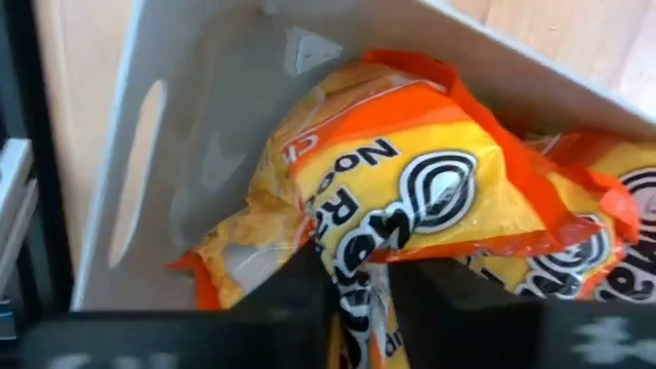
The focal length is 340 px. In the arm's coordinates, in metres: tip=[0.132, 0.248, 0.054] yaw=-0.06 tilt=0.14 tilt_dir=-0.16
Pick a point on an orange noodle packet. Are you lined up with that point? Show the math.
Orange noodle packet: pixel (410, 205)
Where the gripper would land: (360, 241)
Gap right in the image ~ 0.003 m
Gap up in the image ~ 0.026 m
Image right, in the arm's axes = (cos(yaw), sin(yaw)) = (cos(-0.06), sin(-0.06)) = (0.998, -0.060)
Image up, in the arm's axes = (-sin(yaw), cos(yaw)) = (0.060, 0.998)
Move = gap right * image right + gap up * image up = 0.003 * (0.998, -0.060) + 0.026 * (0.060, 0.998) = (0.005, 0.026) m
New position = tip + move = (0.132, 0.248) + (0.005, 0.026) = (0.137, 0.274) m
Length of the move = sqrt(0.005**2 + 0.026**2) = 0.026 m
Lined up (within 0.02 m)? 0.026 >= 0.02, so no
